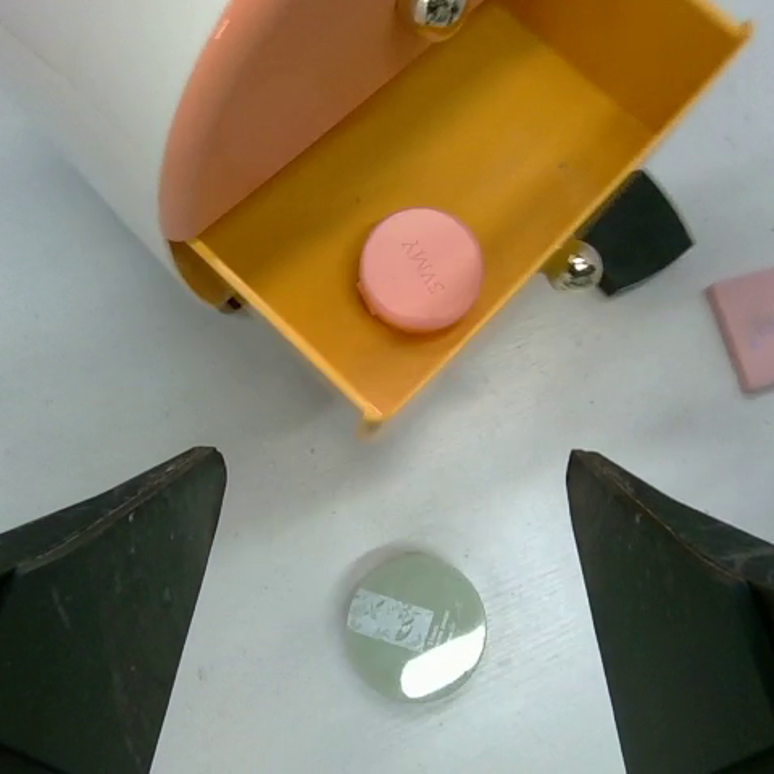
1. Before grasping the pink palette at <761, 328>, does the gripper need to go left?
no
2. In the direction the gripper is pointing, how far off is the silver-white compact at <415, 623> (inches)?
1.5 in or so.
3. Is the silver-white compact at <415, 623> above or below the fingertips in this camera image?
The silver-white compact at <415, 623> appears below the fingertips in the camera image.
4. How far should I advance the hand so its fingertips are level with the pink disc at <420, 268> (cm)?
About 13.2 cm along the axis.
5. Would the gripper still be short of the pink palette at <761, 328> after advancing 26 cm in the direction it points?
no
